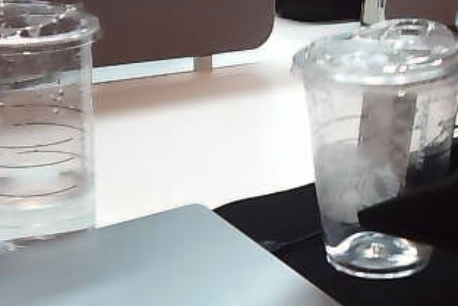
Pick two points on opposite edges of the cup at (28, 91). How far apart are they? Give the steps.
True size ≈ 14.2 cm
Opposite edges: (2, 0), (68, 232)
Apparent size = √((68 - 2)² + (232 - 0)²) = 241 px
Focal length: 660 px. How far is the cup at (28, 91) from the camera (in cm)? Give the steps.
Depth = focal length · true size / apparent size = 660 · 14.2 / 241 = 38.9 cm
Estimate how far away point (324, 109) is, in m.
0.345
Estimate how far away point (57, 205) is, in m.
0.415
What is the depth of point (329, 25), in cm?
112.6
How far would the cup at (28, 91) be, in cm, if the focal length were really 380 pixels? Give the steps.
Depth = focal length · true size / apparent size = 380 · 14.2 / 241 = 22.4 cm
